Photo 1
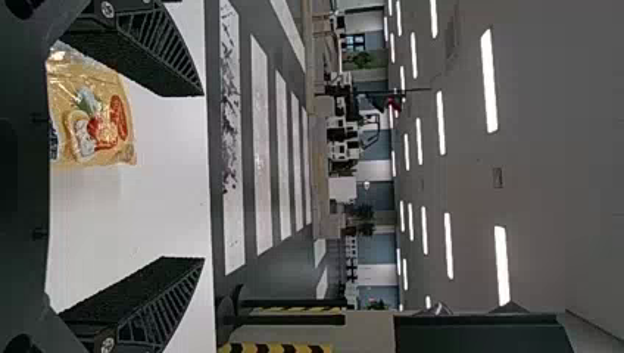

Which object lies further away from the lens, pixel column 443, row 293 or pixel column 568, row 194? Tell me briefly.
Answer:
Farther: pixel column 443, row 293
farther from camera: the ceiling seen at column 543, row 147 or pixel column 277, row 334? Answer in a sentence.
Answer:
That would be the ceiling seen at column 543, row 147.
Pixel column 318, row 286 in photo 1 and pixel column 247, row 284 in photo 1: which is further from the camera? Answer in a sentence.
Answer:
It's pixel column 318, row 286 in photo 1.
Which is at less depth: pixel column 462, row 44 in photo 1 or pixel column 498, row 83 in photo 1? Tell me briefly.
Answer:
Should be pixel column 498, row 83 in photo 1.
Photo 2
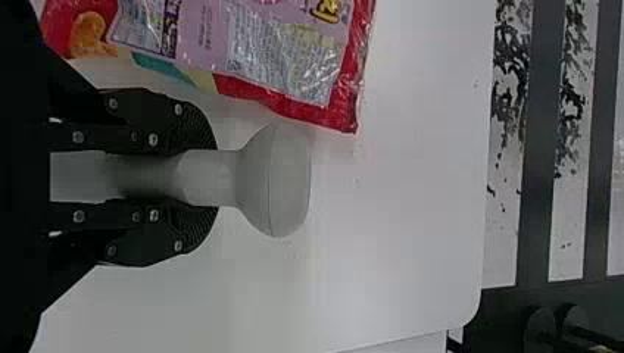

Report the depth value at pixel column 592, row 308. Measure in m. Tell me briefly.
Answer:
2.12m.
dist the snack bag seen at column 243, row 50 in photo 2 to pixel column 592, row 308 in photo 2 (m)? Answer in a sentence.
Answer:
They're about 2.84m apart.
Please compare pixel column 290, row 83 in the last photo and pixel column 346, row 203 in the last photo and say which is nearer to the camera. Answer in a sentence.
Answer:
Pixel column 290, row 83 in the last photo is the nearer one.
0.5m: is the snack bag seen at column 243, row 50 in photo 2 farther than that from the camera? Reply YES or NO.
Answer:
NO
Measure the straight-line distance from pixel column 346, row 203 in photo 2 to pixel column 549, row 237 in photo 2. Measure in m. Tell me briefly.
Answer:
About 2.08m, straight-line.
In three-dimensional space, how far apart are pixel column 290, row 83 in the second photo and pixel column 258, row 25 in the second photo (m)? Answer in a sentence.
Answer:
They're about 0.05m apart.
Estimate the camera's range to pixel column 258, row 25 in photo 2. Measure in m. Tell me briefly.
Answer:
Estimated at 0.25m.
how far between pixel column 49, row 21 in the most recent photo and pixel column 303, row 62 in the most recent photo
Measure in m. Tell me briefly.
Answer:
Close to 0.17m.
